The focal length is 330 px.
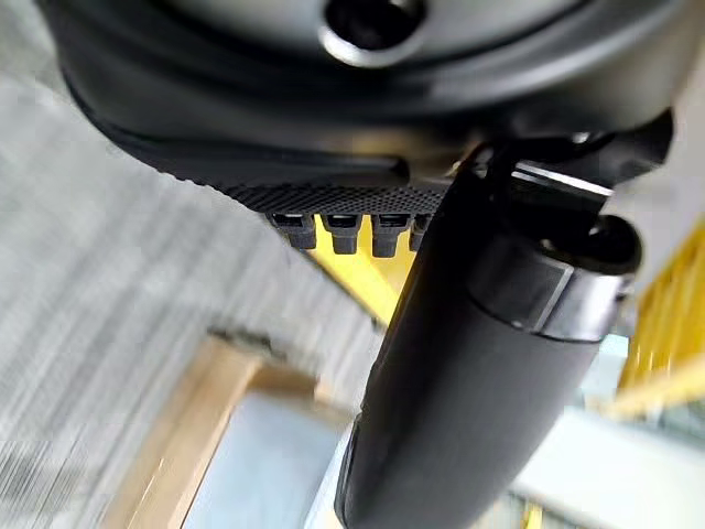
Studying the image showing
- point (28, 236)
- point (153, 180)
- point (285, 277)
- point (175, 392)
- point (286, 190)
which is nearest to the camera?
point (286, 190)

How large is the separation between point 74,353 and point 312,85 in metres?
0.780

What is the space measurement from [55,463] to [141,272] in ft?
1.257

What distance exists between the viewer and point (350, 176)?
2.51 inches

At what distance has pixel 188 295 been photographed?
0.761 meters

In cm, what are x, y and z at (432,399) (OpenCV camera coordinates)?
(1.2, 2.2, 6.1)

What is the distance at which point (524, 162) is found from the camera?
0.173ft

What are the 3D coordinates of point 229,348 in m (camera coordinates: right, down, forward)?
(-0.309, 0.158, 0.749)

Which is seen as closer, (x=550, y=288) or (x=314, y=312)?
(x=550, y=288)

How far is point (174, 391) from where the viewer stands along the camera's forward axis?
0.756m

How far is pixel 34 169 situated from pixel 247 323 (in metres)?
0.541

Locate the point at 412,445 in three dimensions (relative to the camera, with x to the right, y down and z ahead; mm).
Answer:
(9, 32, 65)

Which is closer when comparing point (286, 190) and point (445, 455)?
point (445, 455)

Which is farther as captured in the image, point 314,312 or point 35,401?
point 314,312

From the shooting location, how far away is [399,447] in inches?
2.61

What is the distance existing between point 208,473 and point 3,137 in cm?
66.8

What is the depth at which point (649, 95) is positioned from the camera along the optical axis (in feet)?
0.143

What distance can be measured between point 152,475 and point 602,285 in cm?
90.7

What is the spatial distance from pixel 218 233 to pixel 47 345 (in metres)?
0.367

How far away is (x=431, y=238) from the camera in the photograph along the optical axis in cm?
5.9

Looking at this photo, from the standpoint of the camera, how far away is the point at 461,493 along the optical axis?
67mm

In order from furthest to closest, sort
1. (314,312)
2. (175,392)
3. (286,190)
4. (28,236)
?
1. (314,312)
2. (175,392)
3. (28,236)
4. (286,190)

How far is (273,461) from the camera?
619mm
